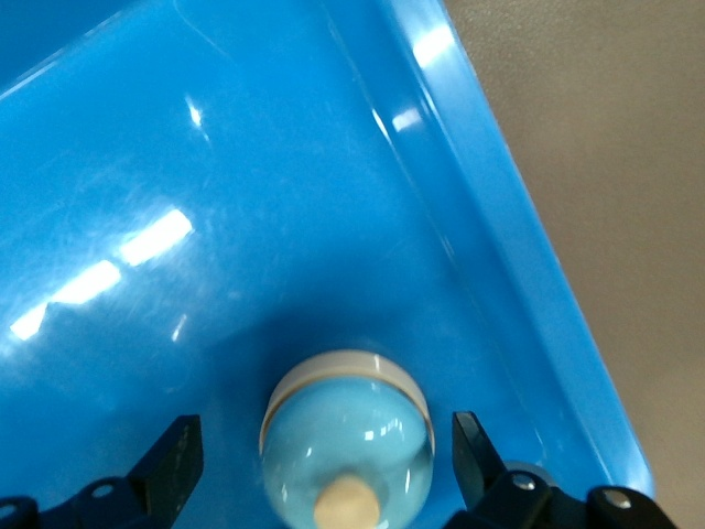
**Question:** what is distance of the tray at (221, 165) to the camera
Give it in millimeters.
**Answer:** 143 millimetres

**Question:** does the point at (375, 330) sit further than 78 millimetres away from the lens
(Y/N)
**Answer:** Y

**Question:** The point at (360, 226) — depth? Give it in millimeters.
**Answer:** 148 millimetres

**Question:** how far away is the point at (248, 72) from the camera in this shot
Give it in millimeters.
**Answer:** 137 millimetres

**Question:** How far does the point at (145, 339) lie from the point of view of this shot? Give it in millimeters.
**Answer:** 156 millimetres

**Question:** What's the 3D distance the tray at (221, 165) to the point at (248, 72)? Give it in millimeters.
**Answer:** 31 millimetres

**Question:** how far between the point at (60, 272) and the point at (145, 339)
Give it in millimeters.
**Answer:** 38 millimetres

